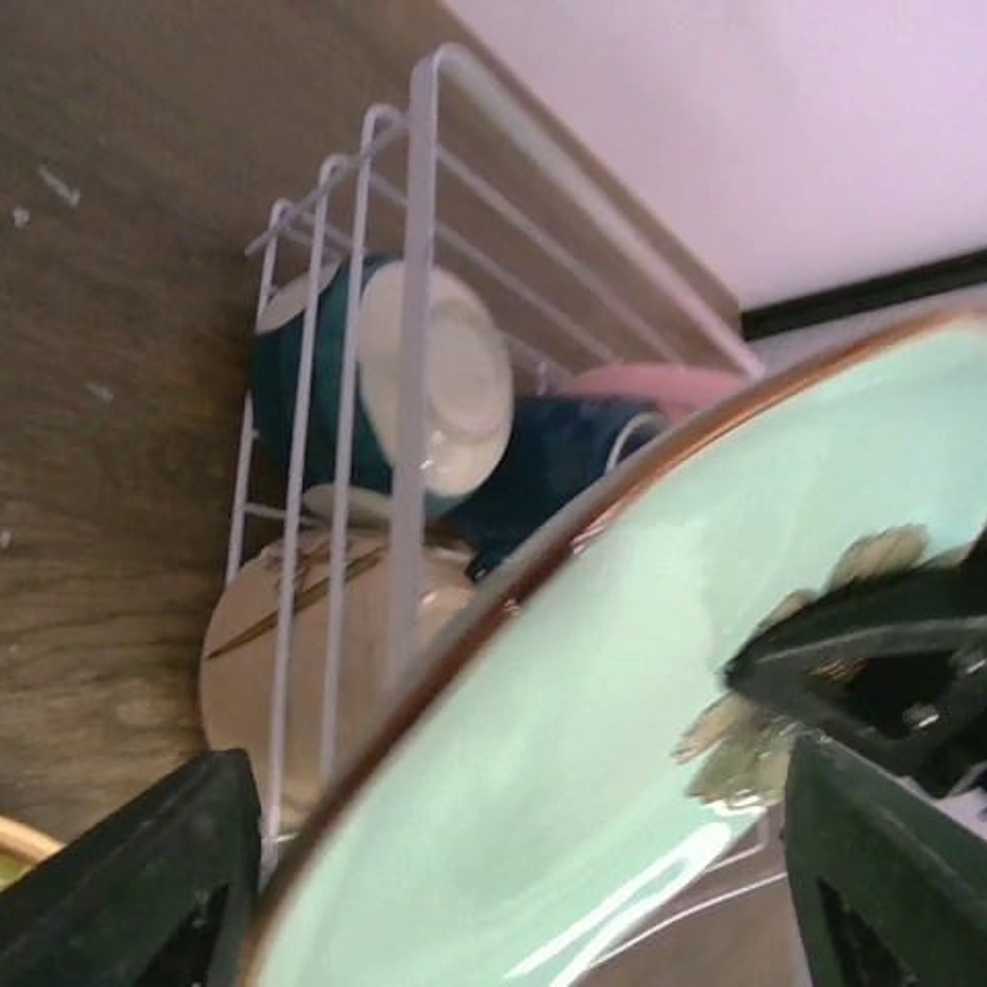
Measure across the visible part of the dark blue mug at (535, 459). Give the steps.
Actual size ≈ 10.0 cm
Opposite edges: (454, 525), (614, 396)
Apparent size = √((614 - 454)² + (525 - 396)²) = 206 px
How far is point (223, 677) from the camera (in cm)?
27.3
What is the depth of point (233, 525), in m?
0.31
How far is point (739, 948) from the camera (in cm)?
65.2
